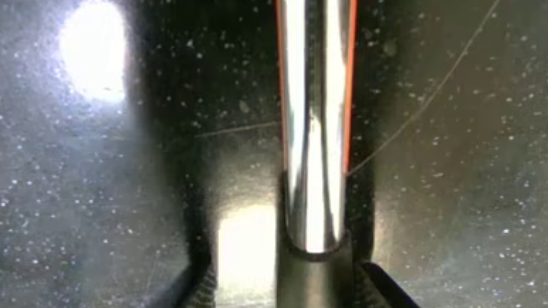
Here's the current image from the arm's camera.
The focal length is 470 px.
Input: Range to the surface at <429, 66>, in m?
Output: ~0.073 metres
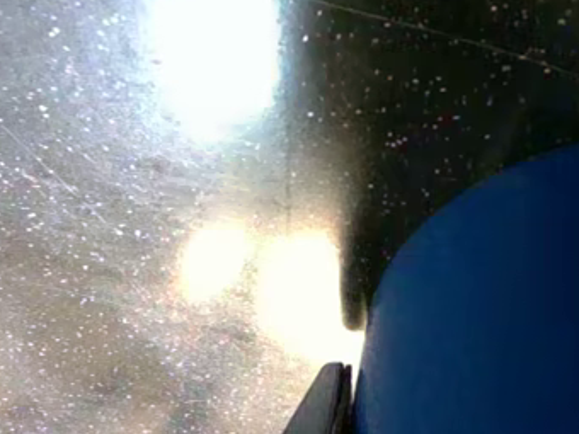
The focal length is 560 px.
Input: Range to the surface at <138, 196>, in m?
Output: ~0.096 metres
